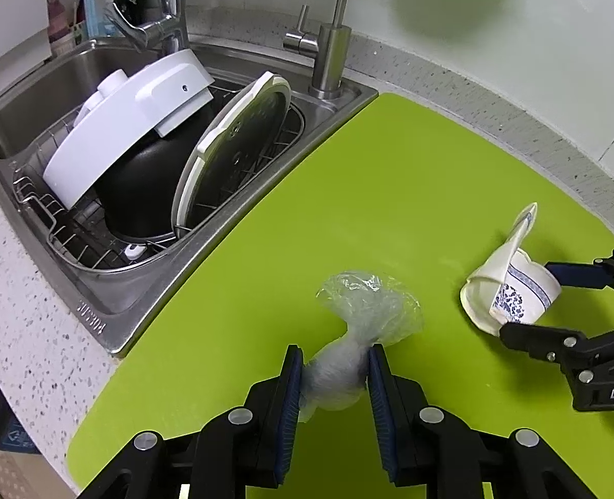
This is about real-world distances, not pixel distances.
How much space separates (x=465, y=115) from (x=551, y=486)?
42.9 centimetres

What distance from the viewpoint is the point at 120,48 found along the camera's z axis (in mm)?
493

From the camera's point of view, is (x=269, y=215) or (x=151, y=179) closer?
(x=269, y=215)

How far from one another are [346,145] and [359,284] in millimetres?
204

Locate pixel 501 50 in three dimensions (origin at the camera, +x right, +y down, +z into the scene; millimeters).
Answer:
(228, -255, 276)

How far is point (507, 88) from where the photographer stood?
1.003 ft

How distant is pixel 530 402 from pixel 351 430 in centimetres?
13.4

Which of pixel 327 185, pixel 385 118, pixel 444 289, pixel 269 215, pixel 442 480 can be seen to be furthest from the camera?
pixel 385 118

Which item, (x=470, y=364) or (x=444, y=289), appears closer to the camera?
(x=470, y=364)

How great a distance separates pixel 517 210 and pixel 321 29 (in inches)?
11.19

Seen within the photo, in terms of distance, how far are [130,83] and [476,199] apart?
335 mm

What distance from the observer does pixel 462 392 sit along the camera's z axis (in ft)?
0.54

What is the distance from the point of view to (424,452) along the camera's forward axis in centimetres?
6.2

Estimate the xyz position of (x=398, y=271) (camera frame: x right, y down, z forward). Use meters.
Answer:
(0.064, 0.015, 0.213)

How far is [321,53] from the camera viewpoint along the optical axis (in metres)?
0.30

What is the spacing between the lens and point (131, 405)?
0.471 ft

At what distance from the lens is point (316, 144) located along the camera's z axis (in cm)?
28.4

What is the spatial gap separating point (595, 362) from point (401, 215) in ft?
0.59

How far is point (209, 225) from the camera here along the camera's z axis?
8.43 inches

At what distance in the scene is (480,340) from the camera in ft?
0.61

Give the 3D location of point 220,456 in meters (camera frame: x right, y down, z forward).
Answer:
(-0.021, 0.047, 0.060)

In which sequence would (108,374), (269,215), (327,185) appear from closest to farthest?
(108,374)
(269,215)
(327,185)
